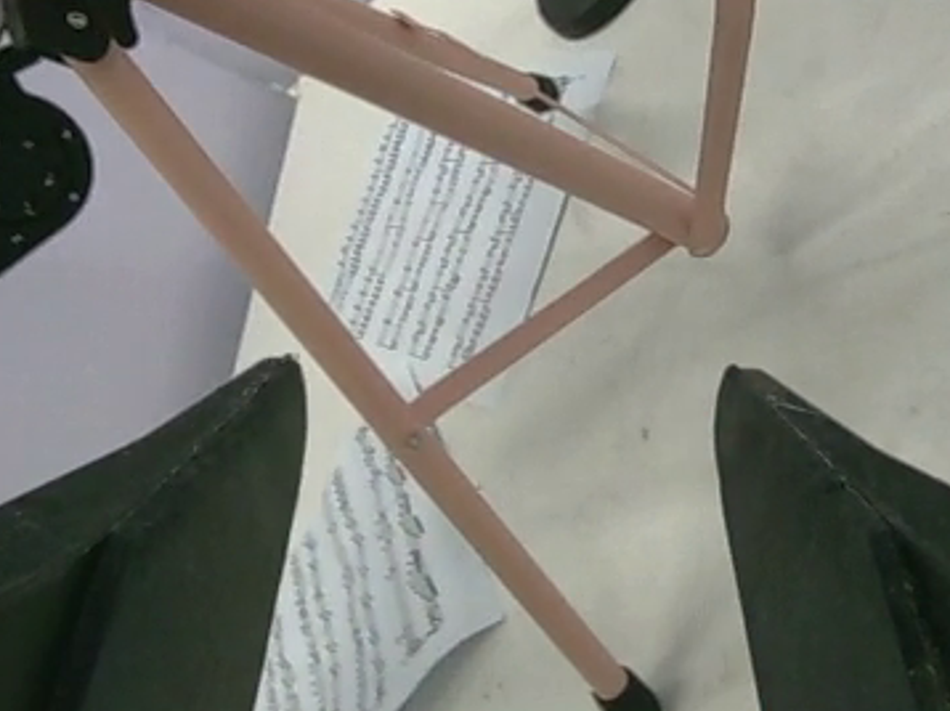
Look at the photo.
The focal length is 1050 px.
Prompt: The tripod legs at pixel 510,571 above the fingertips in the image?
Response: no

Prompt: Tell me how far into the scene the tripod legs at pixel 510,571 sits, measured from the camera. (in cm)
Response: 34.8 cm

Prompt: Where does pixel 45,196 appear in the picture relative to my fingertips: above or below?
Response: above

